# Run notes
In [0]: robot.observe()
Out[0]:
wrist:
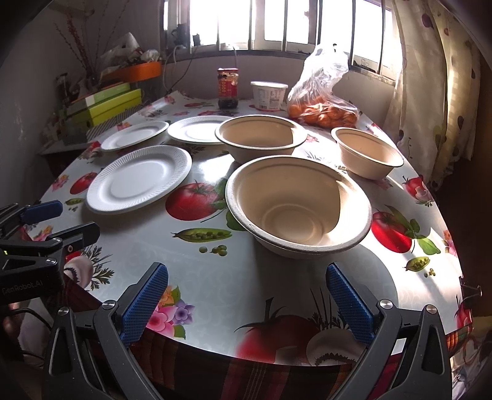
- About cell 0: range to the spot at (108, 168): 26.5 centimeters
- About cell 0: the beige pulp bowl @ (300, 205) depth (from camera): 20.9 centimeters
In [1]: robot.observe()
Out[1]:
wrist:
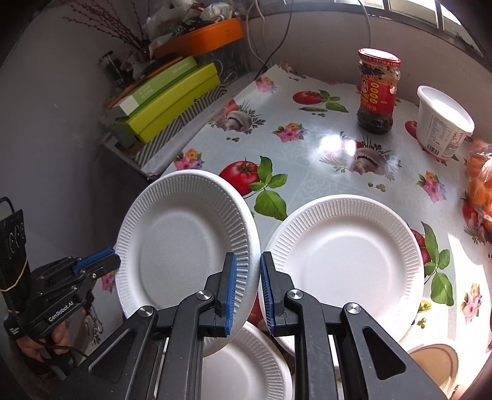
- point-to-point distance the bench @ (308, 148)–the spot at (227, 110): 18.0 centimeters
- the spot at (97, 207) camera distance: 85.1 centimeters
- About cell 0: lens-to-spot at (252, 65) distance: 61.5 centimeters
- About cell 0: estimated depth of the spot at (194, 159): 29.0 centimeters
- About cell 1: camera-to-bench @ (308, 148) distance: 26.3 centimeters
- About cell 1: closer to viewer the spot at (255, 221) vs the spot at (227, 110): the spot at (255, 221)
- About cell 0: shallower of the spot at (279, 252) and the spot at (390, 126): the spot at (279, 252)
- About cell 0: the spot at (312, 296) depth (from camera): 13.4 centimeters
